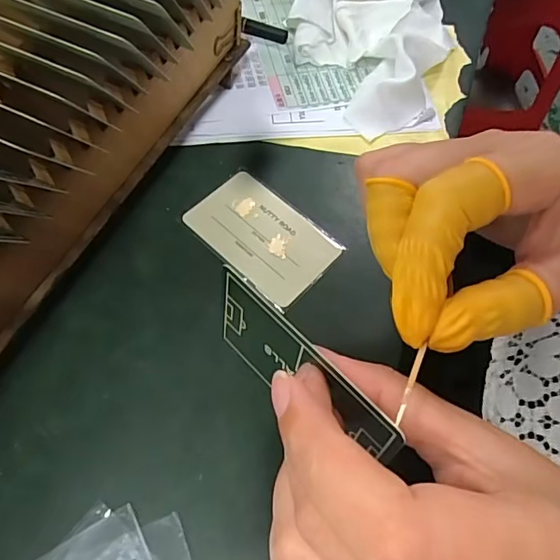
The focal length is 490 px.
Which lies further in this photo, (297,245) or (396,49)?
(396,49)

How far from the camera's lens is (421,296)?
0.16 meters

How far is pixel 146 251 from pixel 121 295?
3.0 cm

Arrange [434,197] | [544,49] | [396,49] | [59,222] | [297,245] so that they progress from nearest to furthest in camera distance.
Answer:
[434,197] → [59,222] → [297,245] → [396,49] → [544,49]

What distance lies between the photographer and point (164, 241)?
11.22 inches

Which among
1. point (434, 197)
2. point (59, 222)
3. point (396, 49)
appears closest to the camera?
point (434, 197)

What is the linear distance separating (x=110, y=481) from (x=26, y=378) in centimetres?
6.6

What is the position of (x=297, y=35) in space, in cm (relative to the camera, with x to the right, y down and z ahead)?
(1.3, -18.2, 35.2)

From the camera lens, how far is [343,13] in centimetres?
35.7

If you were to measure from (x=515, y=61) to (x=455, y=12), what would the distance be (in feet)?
3.58

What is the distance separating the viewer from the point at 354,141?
1.085 feet

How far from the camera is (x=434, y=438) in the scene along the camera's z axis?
161 mm

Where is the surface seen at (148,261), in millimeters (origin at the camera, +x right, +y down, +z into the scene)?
(-75, -11, 278)

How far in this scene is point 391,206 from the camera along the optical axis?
0.17 meters

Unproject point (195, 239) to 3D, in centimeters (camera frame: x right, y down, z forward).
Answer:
(-5.0, -2.4, 28.8)

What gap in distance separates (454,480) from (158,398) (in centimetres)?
14.7

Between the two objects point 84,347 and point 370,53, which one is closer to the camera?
point 84,347

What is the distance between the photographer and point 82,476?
0.23 metres

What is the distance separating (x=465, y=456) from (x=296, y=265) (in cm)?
15.1

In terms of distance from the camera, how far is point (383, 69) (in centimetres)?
36.0

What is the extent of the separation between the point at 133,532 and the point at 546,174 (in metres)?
0.21

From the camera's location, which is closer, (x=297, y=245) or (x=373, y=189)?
(x=373, y=189)

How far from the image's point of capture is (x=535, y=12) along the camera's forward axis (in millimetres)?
975
